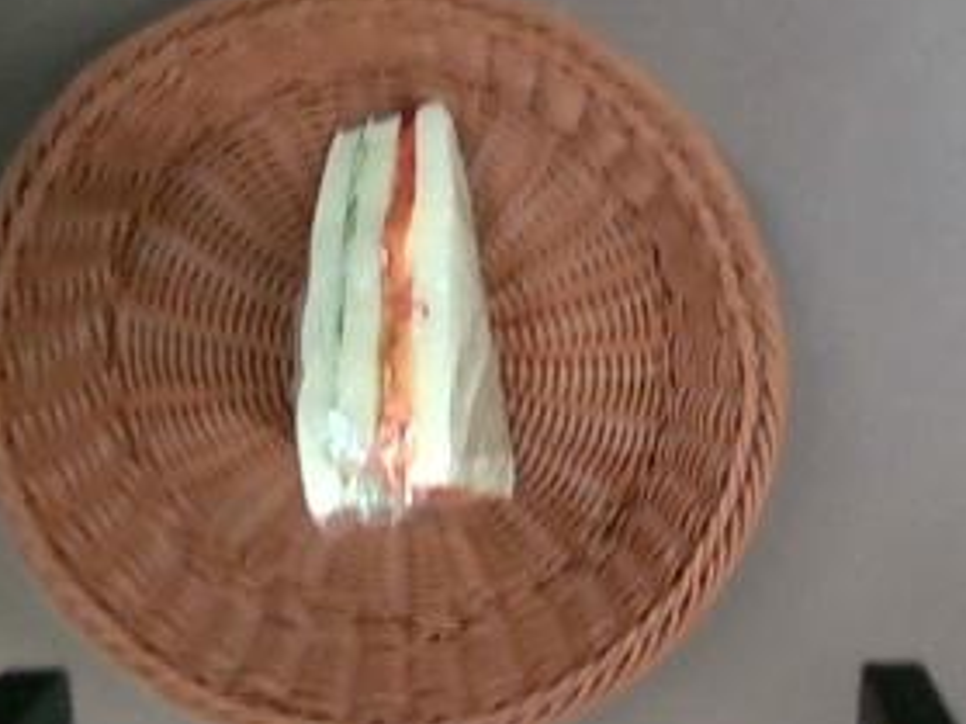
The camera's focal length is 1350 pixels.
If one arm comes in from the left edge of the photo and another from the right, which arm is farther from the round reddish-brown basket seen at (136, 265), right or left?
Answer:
Right
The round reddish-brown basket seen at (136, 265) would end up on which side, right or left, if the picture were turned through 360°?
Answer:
Left
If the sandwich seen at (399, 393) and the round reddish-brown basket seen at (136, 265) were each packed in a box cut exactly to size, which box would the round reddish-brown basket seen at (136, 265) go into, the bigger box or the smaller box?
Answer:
The bigger box
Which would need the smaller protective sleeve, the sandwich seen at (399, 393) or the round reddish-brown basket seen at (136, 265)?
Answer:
The sandwich
